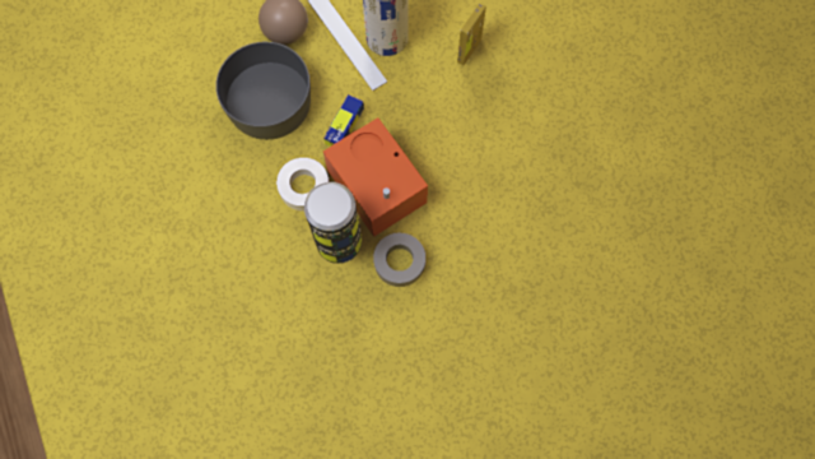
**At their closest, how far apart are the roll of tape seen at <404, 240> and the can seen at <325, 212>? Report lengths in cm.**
1.9

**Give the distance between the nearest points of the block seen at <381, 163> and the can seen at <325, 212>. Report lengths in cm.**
1.1

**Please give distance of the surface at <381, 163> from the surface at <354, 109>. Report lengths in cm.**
10.0

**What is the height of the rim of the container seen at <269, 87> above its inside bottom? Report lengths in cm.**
4.3

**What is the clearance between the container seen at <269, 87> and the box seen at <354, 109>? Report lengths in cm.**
3.5

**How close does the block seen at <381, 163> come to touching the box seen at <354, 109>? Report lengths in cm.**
1.1

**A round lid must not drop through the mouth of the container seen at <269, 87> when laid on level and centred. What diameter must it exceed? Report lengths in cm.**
10.8

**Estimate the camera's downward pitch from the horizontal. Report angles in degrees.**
72

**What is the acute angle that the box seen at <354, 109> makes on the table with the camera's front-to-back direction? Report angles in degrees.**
27

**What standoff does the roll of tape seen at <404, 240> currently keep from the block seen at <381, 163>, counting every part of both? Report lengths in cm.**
1.3

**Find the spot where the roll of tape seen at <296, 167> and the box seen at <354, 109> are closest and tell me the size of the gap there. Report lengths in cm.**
3.0

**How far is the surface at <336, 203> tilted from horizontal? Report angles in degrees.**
0

